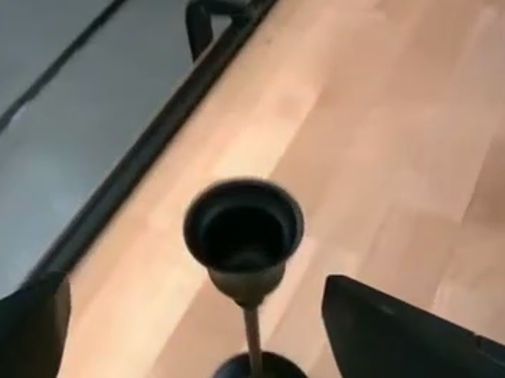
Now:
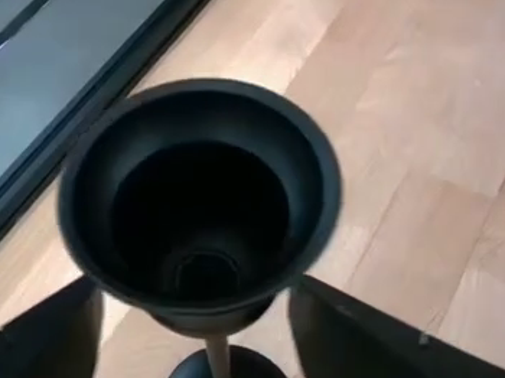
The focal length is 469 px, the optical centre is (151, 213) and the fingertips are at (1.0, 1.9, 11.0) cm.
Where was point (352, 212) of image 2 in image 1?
[347, 240]
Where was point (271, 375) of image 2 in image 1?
[294, 371]
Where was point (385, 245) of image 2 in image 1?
[376, 266]
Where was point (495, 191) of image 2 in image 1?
[460, 218]
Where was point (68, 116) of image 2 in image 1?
[114, 178]
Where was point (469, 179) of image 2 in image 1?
[439, 210]
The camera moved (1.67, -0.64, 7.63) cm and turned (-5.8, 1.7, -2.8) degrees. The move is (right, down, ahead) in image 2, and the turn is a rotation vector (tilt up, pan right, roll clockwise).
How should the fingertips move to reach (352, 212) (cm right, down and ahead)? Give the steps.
Same point in image 1: (347, 240)
Lens distortion: small
With the camera's turn undone = (347, 240) rotated by (5.8, -1.7, 2.8) degrees = (330, 202)
Parallax in x = 330 - 352 = -22 px
Pixels from centre = 330 - 151 = 179 px
Depth = (focal length * move right - pixels from centre * move ahead) / parallax = (469 * 1.67 - 179 * 7.63) / (-22) = (783.23 - 1365.77) / (-22) = -582.54 / (-22) = 26.5 cm
Right of the camera = (x - centre x) * depth / focal length = (352 - 151) * 26.5 / 469 = 11.4 cm
Down from the camera = (y - centre y) * depth / focal length = (212 - 213) * 26.5 / 469 = -0.1 cm
Offset = (right, down, depth) - fingertips = (11.4, -0.1, 26.5) - (1.0, 1.9, 11.0) = (10.4, -2.0, 15.5) cm
Between the fingers? no
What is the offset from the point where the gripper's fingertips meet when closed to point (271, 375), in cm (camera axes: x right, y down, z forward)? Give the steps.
Same point in image 1: (294, 371)
Lens distortion: small
With the camera's turn undone = (294, 371) rotated by (5.8, -1.7, 2.8) degrees = (269, 325)
Parallax in y = 325 - 375 = -50 px
Pixels from centre = 325 - 213 = 112 px
Depth = (focal length * move down - pixels from centre * move ahead) / parallax = (469 * (-0.64) - 112 * 7.63) / (-50) = (-300.16 - 854.56) / (-50) = -1154.72 / (-50) = 23.1 cm
Right of the camera = (x - centre x) * depth / focal length = (271 - 151) * 23.1 / 469 = 5.9 cm
Down from the camera = (y - centre y) * depth / focal length = (375 - 213) * 23.1 / 469 = 8.0 cm
Offset = (right, down, depth) - fingertips = (5.9, 8.0, 23.1) - (1.0, 1.9, 11.0) = (4.9, 6.1, 12.1) cm
Between the fingers? no
